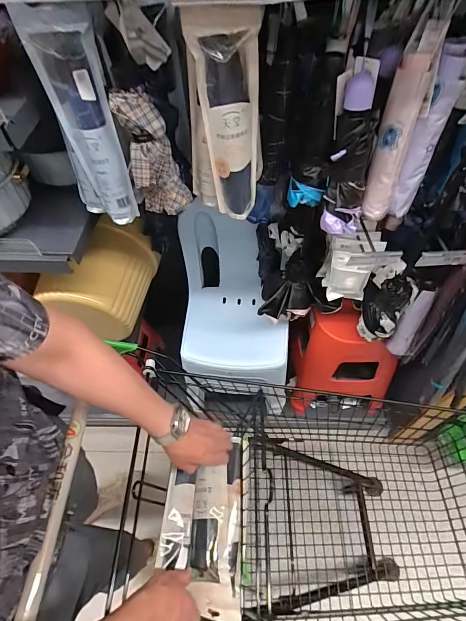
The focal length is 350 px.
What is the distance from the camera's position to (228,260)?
1065mm

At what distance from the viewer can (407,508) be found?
87.2cm

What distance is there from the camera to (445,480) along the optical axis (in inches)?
33.40

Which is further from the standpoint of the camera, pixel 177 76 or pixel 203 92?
pixel 177 76

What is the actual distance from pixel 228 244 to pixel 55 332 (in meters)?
0.687

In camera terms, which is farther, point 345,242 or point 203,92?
point 345,242

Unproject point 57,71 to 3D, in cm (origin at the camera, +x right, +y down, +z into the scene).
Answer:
(-25.1, -34.1, 49.4)

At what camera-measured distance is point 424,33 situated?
47.8 cm

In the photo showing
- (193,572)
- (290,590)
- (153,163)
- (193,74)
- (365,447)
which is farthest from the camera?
(365,447)

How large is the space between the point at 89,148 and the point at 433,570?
3.688 ft

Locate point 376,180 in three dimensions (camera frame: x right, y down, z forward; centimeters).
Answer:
(24.1, -21.8, 58.2)

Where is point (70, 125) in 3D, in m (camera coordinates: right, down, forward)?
(-0.259, -0.294, 0.551)

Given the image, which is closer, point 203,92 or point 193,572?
point 203,92

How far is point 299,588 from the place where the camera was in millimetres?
836

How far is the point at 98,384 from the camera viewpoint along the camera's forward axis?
0.454 meters

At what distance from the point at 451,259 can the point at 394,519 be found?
2.152 feet

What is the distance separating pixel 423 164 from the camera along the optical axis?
0.577 metres

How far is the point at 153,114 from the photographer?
0.515 meters

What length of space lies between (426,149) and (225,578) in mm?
802

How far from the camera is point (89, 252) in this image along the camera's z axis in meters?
0.836

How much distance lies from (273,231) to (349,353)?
1.384 ft

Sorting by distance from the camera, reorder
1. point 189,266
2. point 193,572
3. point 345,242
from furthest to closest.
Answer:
point 189,266
point 345,242
point 193,572

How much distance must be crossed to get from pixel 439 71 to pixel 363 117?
11.1 centimetres
